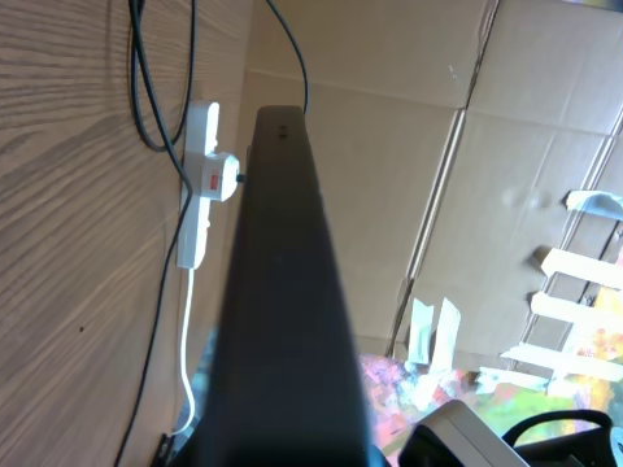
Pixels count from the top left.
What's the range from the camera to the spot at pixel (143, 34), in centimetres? around 30.0 centimetres
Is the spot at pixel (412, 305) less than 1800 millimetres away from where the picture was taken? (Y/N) Y
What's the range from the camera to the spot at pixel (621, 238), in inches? around 38.1 inches
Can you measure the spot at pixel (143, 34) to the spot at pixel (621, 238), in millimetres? around 1057 millimetres
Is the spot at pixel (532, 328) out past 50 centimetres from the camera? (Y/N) Y
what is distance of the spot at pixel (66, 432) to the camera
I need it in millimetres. around 282 millimetres
